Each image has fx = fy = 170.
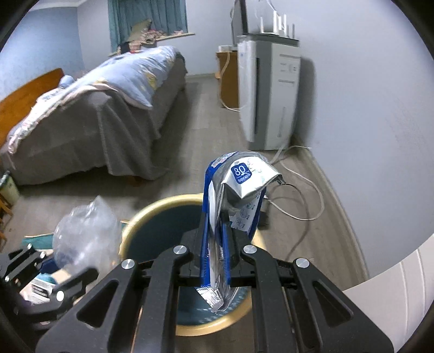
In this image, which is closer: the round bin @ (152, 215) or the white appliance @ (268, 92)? The round bin.
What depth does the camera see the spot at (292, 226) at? 0.538 meters.
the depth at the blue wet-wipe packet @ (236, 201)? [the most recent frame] 0.104 meters.
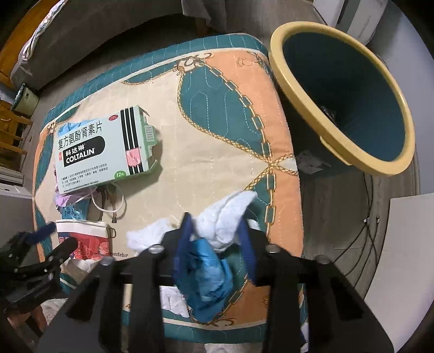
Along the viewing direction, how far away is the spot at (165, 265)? 0.067 meters.
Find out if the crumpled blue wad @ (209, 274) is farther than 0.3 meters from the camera No.
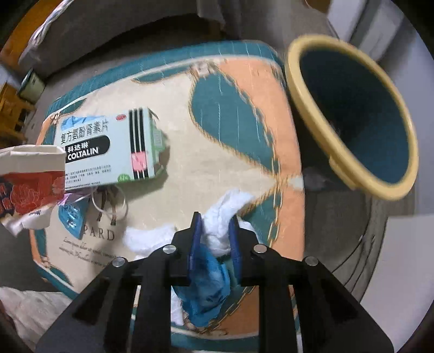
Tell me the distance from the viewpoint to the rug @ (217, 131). 0.161 meters.
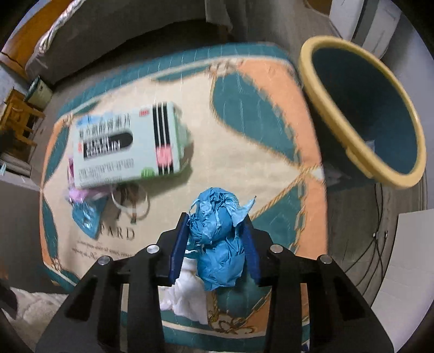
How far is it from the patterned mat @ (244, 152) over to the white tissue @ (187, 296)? 0.149 meters.
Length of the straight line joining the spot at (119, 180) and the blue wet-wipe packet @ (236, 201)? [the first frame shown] 0.831 meters.
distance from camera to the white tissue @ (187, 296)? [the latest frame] 0.126 meters.
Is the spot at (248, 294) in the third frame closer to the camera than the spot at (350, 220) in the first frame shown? Yes.
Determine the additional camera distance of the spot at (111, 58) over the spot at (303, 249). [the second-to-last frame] 0.421 meters.
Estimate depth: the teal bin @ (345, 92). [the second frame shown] 0.242 meters.
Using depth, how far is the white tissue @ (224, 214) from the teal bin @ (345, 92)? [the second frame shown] 0.366 meters.
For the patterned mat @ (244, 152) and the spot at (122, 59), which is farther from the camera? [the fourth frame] The spot at (122, 59).
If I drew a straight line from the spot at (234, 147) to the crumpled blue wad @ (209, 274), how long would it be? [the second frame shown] 0.111 meters.
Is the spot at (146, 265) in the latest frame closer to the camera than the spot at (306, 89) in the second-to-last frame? Yes.
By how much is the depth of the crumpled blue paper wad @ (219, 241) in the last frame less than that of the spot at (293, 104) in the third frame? 0.048 meters.
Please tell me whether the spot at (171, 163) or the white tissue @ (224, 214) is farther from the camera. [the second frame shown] The spot at (171, 163).
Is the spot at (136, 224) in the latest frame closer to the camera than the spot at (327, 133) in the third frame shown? No.
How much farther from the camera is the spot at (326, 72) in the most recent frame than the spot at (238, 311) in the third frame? 0.091 meters.
